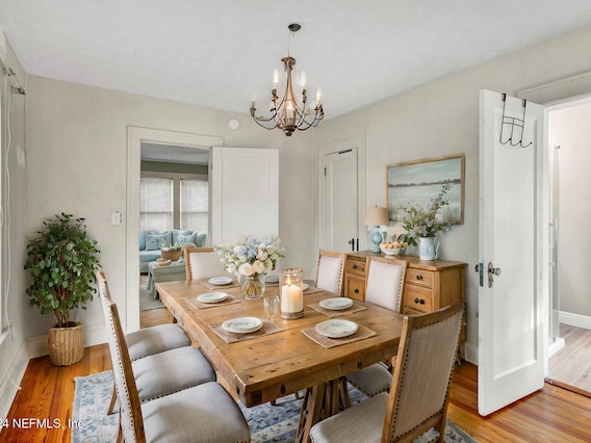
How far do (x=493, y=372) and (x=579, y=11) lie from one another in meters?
2.35

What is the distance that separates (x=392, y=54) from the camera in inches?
105

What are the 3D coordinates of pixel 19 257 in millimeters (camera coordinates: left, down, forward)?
(2413, 314, 3009)

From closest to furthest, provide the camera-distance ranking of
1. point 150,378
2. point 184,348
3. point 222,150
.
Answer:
point 150,378
point 184,348
point 222,150

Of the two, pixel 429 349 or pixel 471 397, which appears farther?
pixel 471 397

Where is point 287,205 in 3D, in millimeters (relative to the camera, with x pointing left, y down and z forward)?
(104, -226, 4711)

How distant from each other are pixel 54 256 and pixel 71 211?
1.93ft

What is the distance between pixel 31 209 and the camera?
320 centimetres

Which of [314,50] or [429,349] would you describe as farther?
[314,50]

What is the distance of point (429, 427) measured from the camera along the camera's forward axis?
1362 mm

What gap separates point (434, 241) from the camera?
3067 mm

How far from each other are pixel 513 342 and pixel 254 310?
1.78m

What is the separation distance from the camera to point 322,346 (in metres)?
1.43

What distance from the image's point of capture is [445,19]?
217 cm

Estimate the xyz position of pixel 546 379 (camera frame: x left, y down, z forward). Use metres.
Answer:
(-1.96, 1.23, 2.58)

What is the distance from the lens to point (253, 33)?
2379mm

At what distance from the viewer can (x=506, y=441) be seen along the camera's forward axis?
1.89 meters

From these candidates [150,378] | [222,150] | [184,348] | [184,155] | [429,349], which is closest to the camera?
[429,349]

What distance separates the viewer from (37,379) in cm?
274

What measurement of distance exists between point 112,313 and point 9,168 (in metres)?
2.15

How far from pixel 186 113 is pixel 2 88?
1.79 metres

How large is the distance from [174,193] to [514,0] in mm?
7597

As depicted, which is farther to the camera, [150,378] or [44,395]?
[44,395]
